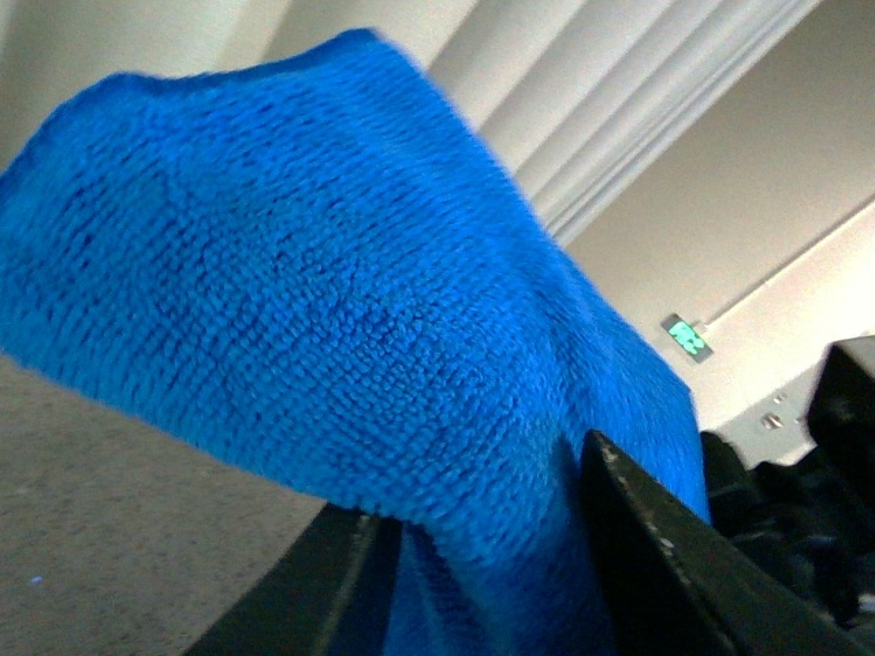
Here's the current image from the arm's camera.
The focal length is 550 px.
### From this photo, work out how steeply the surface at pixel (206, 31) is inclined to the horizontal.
88 degrees

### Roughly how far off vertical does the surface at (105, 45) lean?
6 degrees

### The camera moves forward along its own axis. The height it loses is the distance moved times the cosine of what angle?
64 degrees

